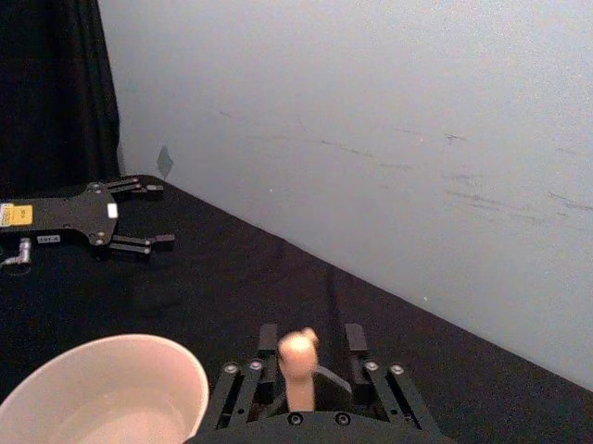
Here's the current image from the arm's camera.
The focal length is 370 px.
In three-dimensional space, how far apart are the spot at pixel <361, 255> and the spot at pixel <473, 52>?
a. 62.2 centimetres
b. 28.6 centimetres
b

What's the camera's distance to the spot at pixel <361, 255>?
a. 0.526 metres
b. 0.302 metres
a

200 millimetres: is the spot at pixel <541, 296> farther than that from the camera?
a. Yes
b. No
a

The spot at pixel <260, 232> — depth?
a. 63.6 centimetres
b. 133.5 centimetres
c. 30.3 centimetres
a

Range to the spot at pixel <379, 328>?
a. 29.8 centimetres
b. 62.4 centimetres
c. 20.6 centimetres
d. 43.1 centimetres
d

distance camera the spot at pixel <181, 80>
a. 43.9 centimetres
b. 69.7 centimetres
b

